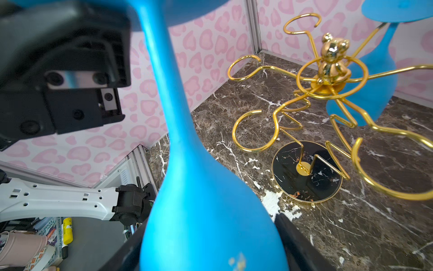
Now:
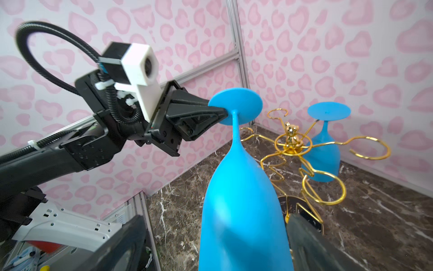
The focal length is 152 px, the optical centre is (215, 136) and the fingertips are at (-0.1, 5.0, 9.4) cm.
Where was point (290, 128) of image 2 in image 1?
[334, 45]
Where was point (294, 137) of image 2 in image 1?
[337, 64]
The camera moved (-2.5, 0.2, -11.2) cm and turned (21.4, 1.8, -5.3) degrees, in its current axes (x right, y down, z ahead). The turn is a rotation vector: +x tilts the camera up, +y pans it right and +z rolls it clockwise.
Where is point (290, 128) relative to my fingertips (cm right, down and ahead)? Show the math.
In image 1: (334, 45)
Lens distortion: small
With the camera's turn undone = (334, 45) rotated by (-21.4, -1.8, 5.3) degrees = (317, 121)
Disparity in x = 317 - 290 = 27 px
Pixels from centre = 317 - 215 = 102 px
Depth = (focal length * move right - pixels from centre * move ahead) / disparity = (152 * (-2.5) - 102 * (-11.2)) / 27 = (-380 - (-1142.4)) / 27 = 762.4 / 27 = 28.2 cm
Right of the camera ≈ 14.0 cm
Down from the camera ≈ -1.4 cm
Offset = (right, down, depth) - fingertips = (14.0, -1.4, 28.2) - (-0.1, 5.0, 9.4) = (14.1, -6.4, 18.8) cm
Between the fingers? no
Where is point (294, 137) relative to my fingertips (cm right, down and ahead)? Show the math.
In image 1: (337, 64)
Lens distortion: small
With the camera's turn undone = (337, 64) rotated by (-21.4, -1.8, 5.3) degrees = (323, 136)
Disparity in x = 323 - 294 = 29 px
Pixels from centre = 323 - 215 = 108 px
Depth = (focal length * move right - pixels from centre * move ahead) / disparity = (152 * (-2.5) - 108 * (-11.2)) / 29 = (-380 - (-1209.6)) / 29 = 829.6 / 29 = 28.6 cm
Right of the camera ≈ 15.0 cm
Down from the camera ≈ 0.3 cm
Offset = (right, down, depth) - fingertips = (15.0, 0.3, 28.6) - (-0.1, 5.0, 9.4) = (15.1, -4.7, 19.2) cm
Between the fingers? no
